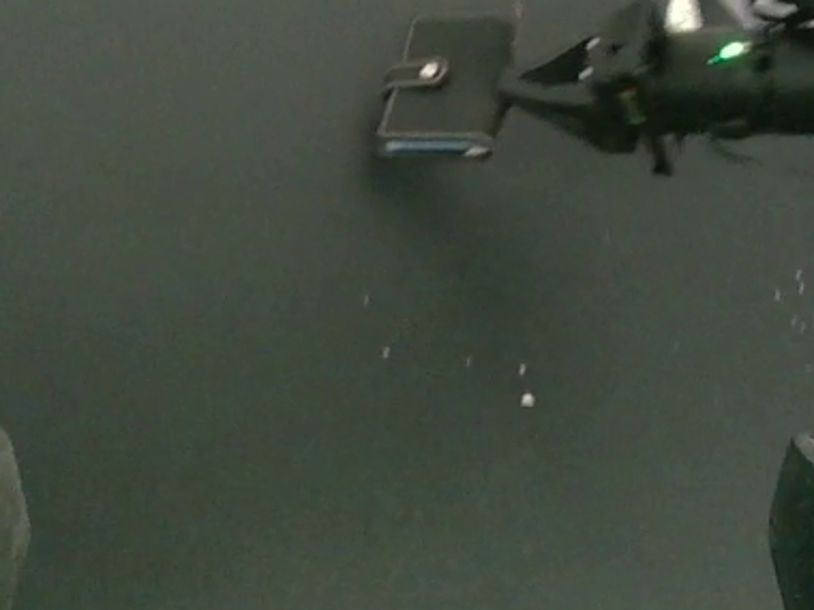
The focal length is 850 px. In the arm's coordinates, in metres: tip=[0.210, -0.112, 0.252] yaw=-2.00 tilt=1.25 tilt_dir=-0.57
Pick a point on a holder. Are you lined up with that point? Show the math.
Holder: at (446, 86)
Where the gripper would land if lowered vertically: below the image
Offset right in the image ≈ 0.112 m
Offset up in the image ≈ 0.369 m
Image right, in the arm's axes = (cos(yaw), sin(yaw)) = (cos(-2.00), sin(-2.00)) = (-0.416, -0.909)
Image up, in the arm's axes = (-sin(yaw), cos(yaw)) = (0.909, -0.416)
Move = offset right × image right + offset up × image up = 0.112 × (-0.416, -0.909) + 0.369 × (0.909, -0.416) = (0.289, -0.255) m
Target = tip + move = (0.210, -0.112) + (0.289, -0.255) = (0.499, -0.367) m
Distance to move = √(0.289² + (-0.255)²) = 0.385 m
Lined up (within 0.02 m)? 0.385 ≥ 0.02, so no
